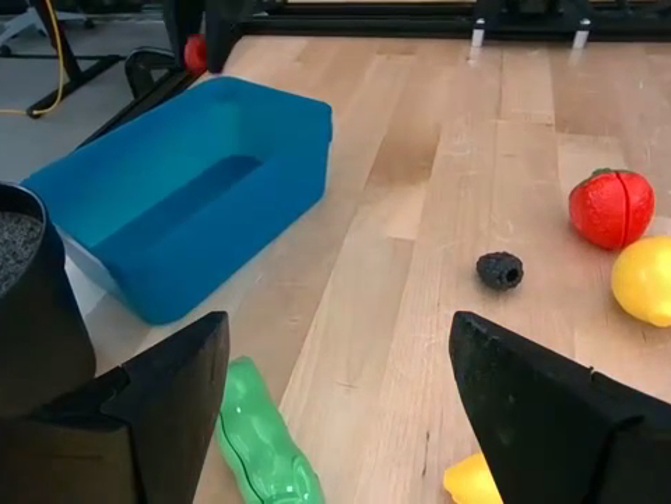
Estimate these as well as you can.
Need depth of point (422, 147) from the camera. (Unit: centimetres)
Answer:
39.3
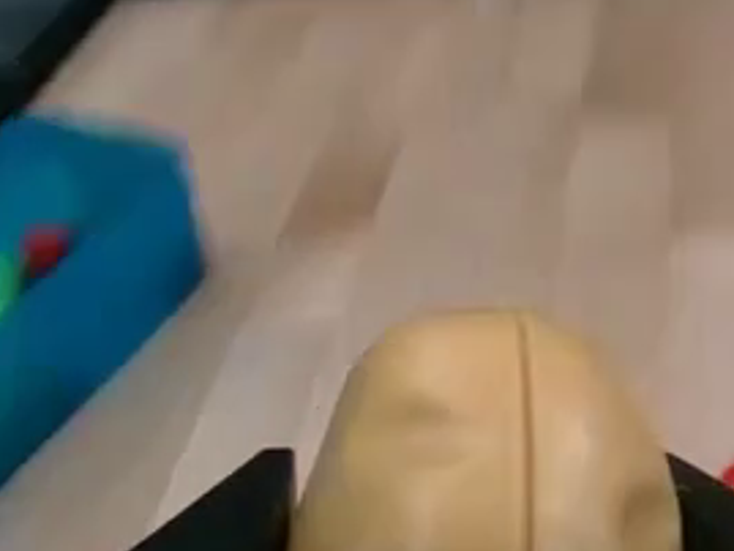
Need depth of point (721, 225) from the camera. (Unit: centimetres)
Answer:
38.7
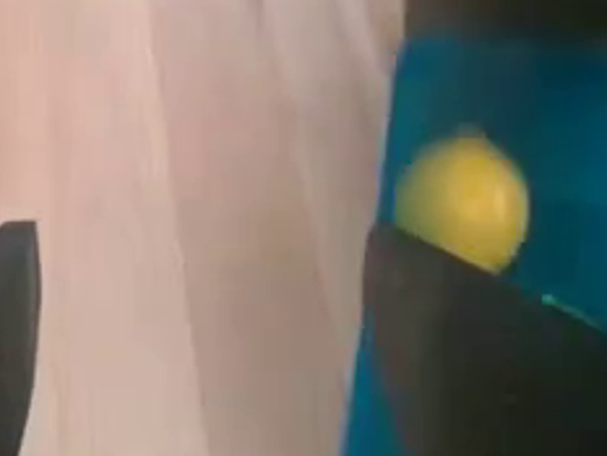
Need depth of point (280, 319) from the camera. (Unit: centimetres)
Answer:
31.1
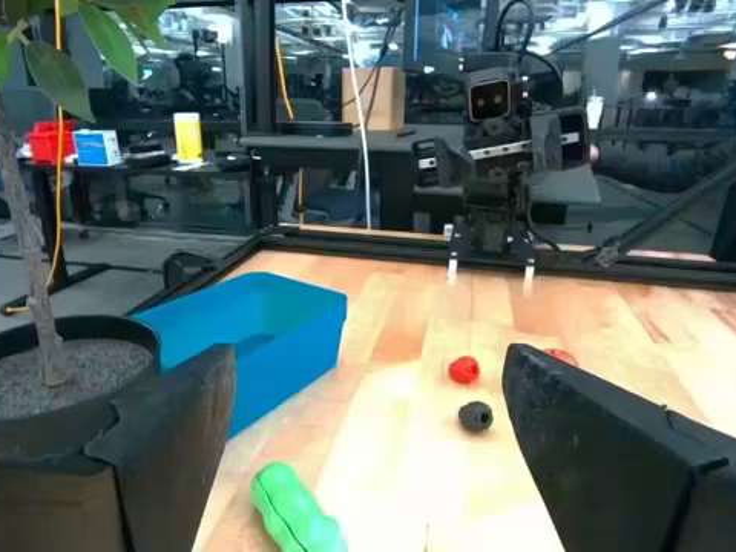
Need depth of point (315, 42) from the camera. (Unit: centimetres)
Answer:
354.1
